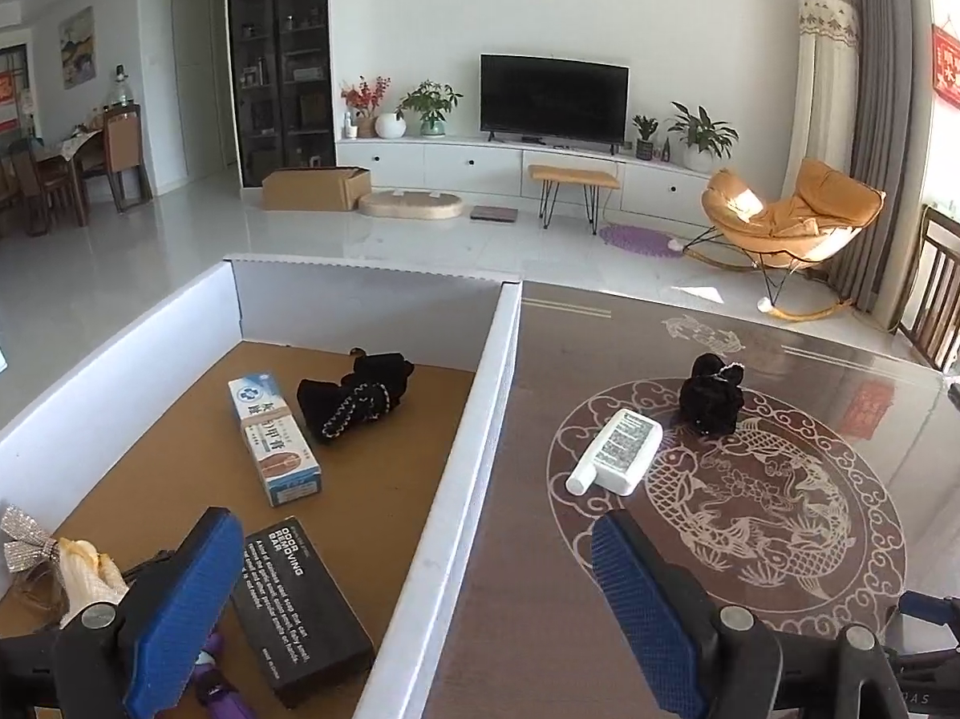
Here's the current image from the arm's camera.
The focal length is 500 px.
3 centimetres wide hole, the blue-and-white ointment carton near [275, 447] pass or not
no
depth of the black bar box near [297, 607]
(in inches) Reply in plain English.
The black bar box near [297, 607] lies at roughly 9.3 inches from the camera.
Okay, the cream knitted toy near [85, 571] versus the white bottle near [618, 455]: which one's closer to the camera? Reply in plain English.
Looking at the cream knitted toy near [85, 571] and the white bottle near [618, 455], the camera sits closer to the cream knitted toy.
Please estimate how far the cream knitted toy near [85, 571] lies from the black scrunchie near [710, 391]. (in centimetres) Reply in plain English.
In the real scene, the cream knitted toy near [85, 571] and the black scrunchie near [710, 391] are separated by 49.3 centimetres, point to point.
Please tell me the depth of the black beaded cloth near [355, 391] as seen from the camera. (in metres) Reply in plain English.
From where the picture was taken, the black beaded cloth near [355, 391] is about 0.391 metres away.
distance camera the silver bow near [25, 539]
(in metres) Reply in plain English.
The depth of the silver bow near [25, 539] is 0.226 metres.
